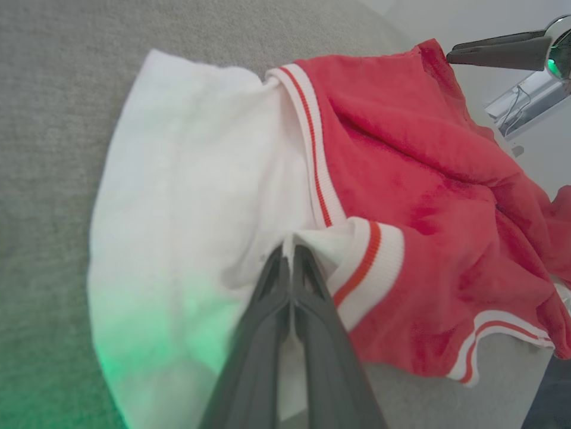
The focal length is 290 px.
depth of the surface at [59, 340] 6.9 centimeters.
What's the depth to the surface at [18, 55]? 9.0 centimeters.
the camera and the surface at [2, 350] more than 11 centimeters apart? No.
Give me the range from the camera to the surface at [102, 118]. 9.7 centimeters.
